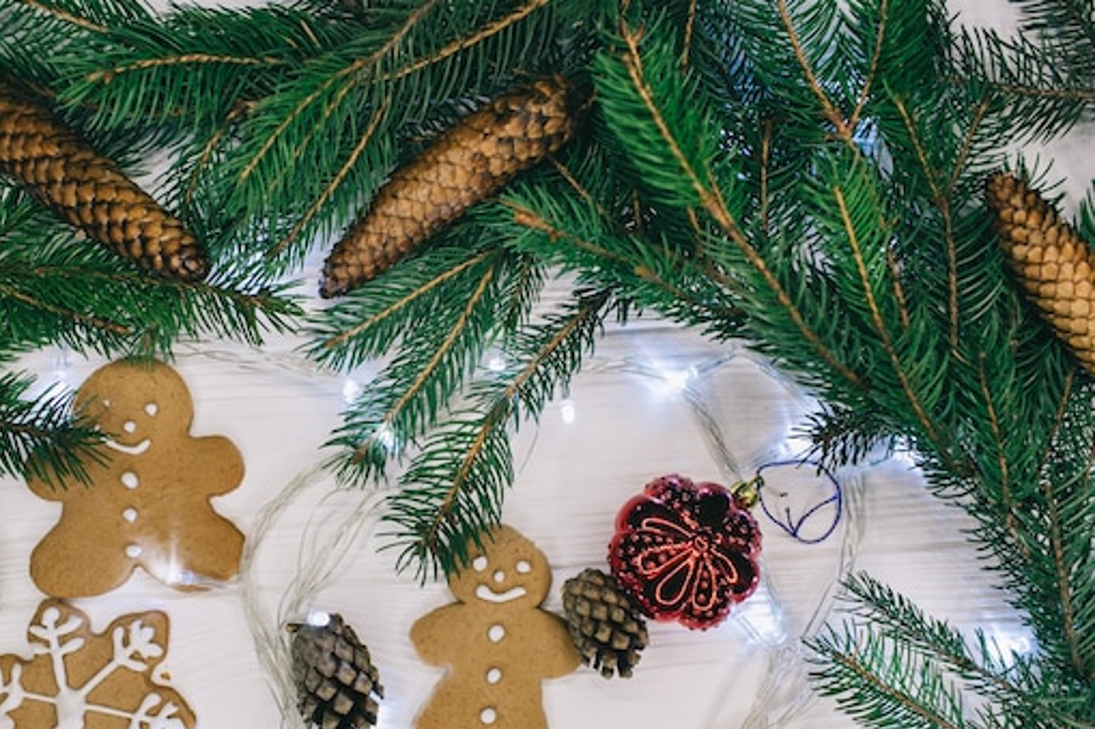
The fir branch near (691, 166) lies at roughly 53.3 centimetres from the camera.
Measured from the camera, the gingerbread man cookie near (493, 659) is 66.2 centimetres away.
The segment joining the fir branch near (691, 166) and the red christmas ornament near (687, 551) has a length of 16.3 centimetres.
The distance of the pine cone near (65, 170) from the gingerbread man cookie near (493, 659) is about 25.4 centimetres.
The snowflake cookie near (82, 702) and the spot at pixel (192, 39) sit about 26.7 centimetres from each other.
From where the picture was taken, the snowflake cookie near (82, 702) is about 66.0 centimetres away.
